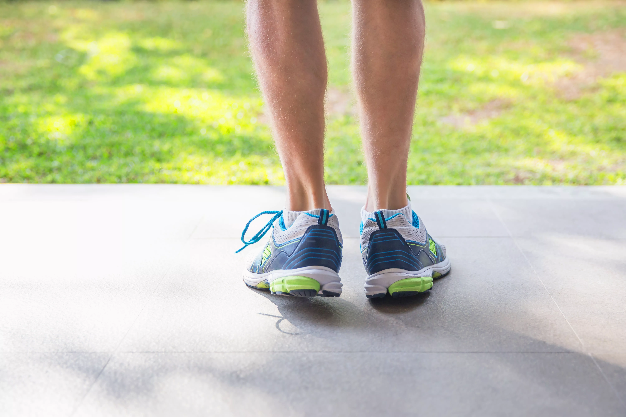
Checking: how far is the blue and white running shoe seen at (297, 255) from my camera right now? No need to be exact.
124 cm

